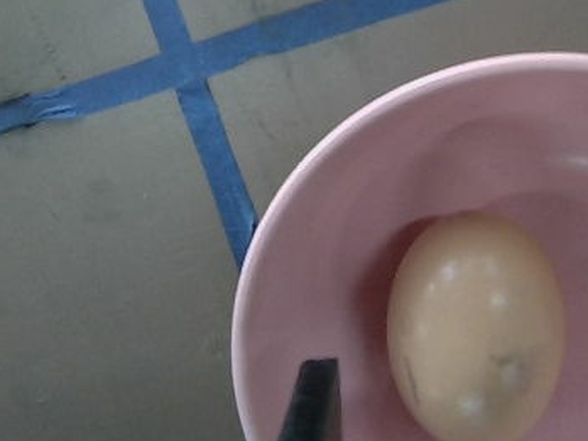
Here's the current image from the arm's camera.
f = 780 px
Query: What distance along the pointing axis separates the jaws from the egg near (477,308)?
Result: approximately 0.7 in
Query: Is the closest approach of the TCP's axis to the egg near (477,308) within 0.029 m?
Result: yes
